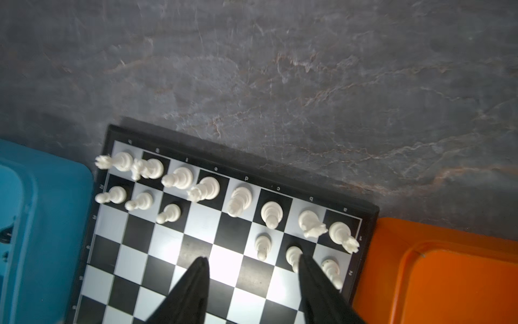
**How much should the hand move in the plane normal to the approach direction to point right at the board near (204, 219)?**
left: 4.6 cm / down: 4.1 cm

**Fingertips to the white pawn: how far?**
about 7.2 cm

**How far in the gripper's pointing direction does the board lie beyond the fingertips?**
about 7.5 cm

